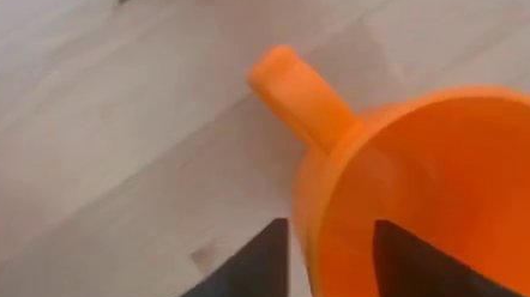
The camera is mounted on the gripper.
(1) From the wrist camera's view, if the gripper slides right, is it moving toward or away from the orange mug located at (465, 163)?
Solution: toward
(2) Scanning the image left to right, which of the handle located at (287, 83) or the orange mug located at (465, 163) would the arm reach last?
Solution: the orange mug
